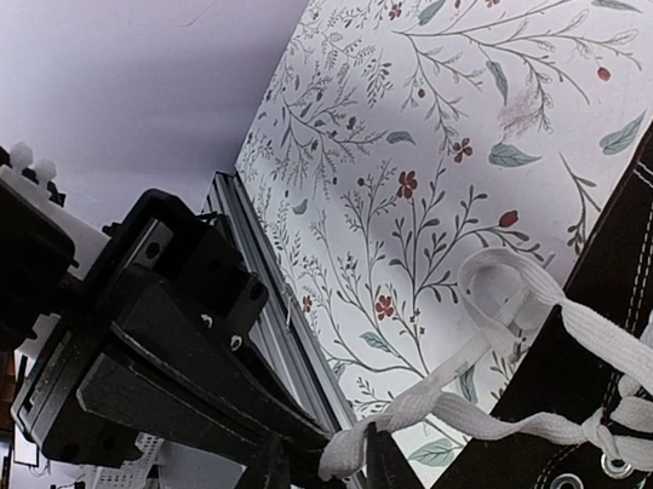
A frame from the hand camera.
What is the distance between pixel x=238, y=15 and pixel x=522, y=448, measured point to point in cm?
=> 60.9
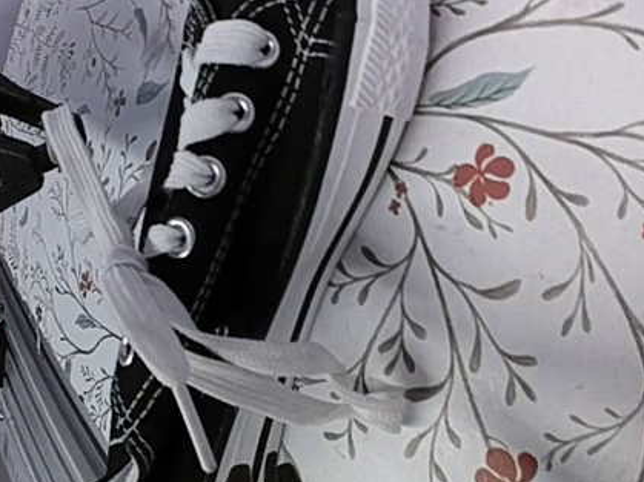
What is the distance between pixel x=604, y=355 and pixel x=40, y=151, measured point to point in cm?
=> 17.6
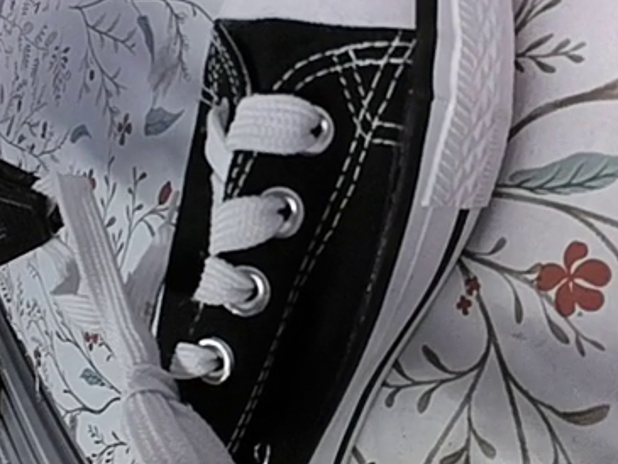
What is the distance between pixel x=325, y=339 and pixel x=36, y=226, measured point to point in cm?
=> 9.7
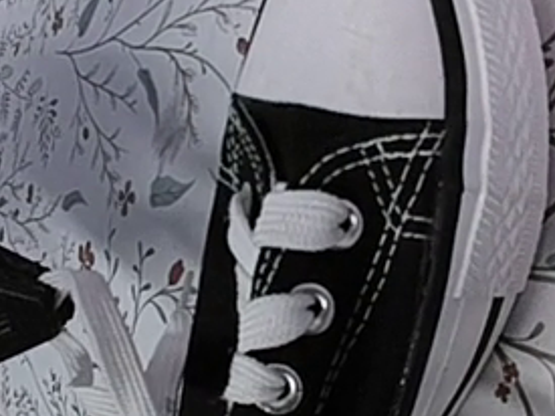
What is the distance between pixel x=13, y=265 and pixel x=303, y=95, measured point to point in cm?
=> 10.4
